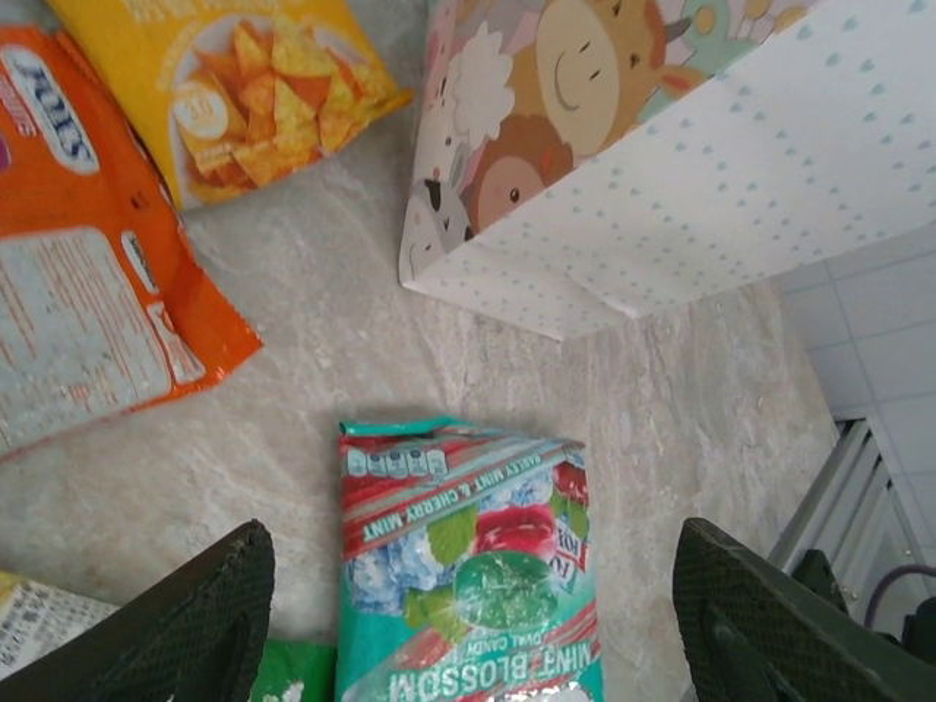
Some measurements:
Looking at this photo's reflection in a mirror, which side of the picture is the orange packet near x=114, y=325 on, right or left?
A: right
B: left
A

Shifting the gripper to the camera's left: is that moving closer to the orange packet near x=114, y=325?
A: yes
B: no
A

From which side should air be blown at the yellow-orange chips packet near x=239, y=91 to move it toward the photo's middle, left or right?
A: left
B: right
A

